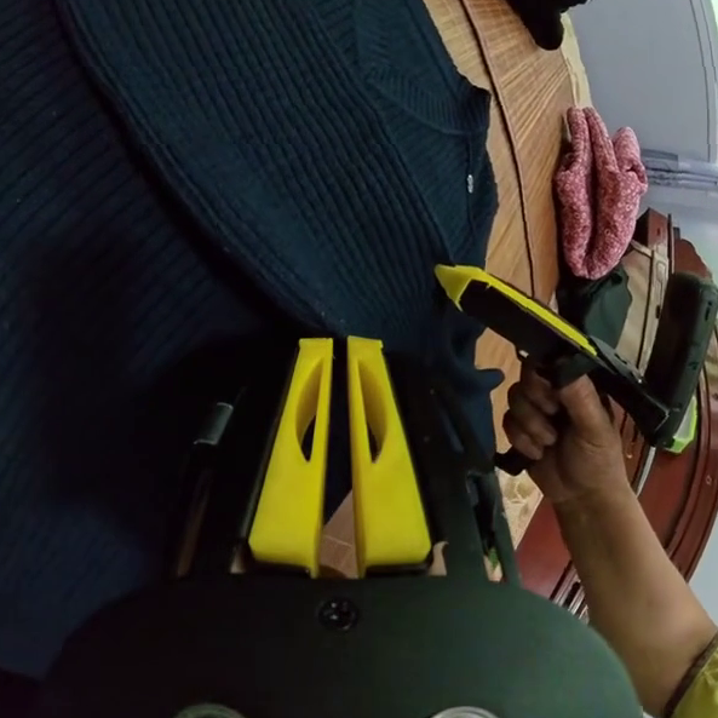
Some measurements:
Looking through the camera, point [543, 162] is about five hundred seventy-eight millimetres away.
A straight line from point [443, 127] to point [543, 162] would be four hundred eighteen millimetres long.
The actual distance between point [574, 95] and point [517, 201] is close to seven hundred thirty-four millimetres.
In this image, the depth of point [580, 149] is roughly six hundred fifteen millimetres.
distance from point [559, 159] to point [580, 149] is roughly seventy-four millimetres
The depth at point [561, 218] is seven hundred one millimetres.
In this photo, of point [559, 159] and point [443, 127], the more distant one is point [559, 159].
